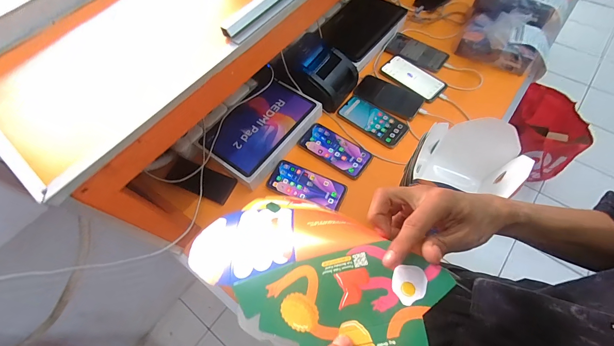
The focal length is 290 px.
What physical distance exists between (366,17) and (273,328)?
34.09 inches

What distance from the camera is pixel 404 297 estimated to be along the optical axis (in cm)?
23.2

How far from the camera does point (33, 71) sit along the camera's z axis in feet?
1.638

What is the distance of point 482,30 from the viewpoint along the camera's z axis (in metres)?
0.760

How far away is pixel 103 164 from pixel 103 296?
905mm

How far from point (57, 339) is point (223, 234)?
3.488 feet

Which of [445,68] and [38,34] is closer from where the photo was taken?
[38,34]

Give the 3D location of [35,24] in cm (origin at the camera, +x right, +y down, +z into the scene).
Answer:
(-44.5, -24.4, 47.3)

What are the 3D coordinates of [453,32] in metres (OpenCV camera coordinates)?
(0.439, -0.419, 0.862)

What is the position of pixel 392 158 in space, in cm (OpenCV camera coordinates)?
(19.9, -3.4, 67.4)

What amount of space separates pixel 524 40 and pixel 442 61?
0.212 metres

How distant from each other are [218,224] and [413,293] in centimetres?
21.5

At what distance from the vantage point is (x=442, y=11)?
900 millimetres

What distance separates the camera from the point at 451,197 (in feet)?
0.842

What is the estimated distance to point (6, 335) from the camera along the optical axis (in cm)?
75.9

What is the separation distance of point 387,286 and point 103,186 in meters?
0.369

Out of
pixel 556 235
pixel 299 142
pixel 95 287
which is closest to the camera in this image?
pixel 556 235

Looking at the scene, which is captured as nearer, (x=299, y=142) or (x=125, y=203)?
(x=125, y=203)

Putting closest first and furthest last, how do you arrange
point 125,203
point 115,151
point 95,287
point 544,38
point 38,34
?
point 115,151
point 125,203
point 38,34
point 544,38
point 95,287

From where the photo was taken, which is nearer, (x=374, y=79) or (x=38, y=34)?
(x=38, y=34)

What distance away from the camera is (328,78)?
0.688 metres

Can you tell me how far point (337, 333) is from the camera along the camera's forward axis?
23.1cm

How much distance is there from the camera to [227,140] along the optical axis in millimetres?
669
